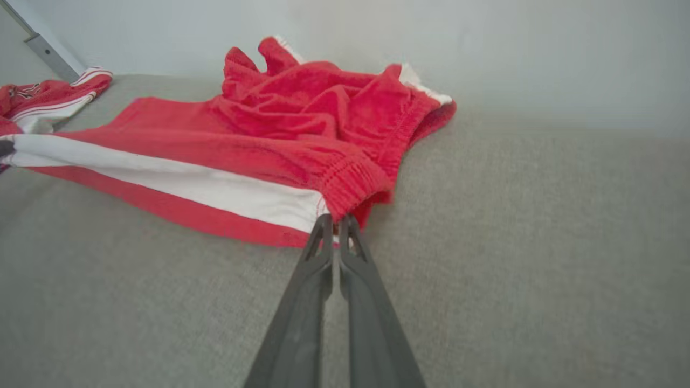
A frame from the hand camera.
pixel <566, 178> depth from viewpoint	6in.
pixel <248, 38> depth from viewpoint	17in.
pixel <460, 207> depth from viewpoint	6in.
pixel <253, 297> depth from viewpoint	6in.
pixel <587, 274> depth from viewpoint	5in.
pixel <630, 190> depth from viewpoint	6in.
